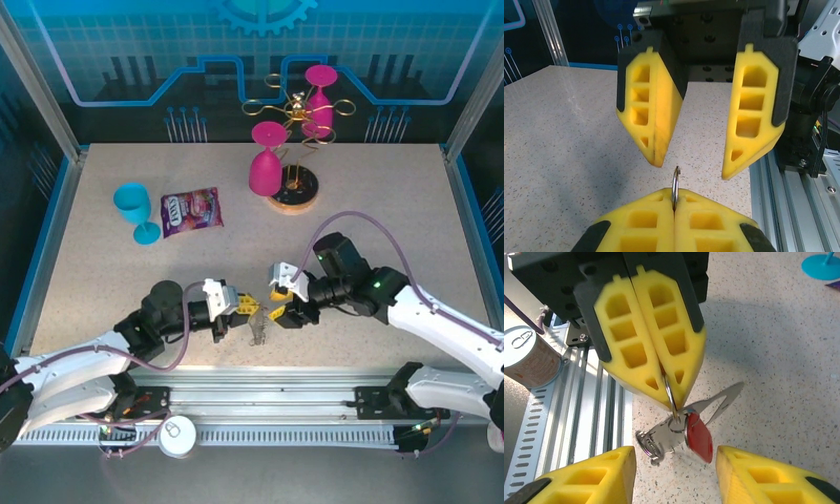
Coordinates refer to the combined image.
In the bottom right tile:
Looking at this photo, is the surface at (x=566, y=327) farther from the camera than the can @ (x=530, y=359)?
yes

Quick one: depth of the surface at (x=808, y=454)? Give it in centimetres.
23.7

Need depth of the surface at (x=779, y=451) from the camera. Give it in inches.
9.5

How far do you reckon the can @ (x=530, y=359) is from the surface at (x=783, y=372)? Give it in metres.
0.352

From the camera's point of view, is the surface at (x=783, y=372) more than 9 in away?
yes

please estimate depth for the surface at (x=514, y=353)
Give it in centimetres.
27.9

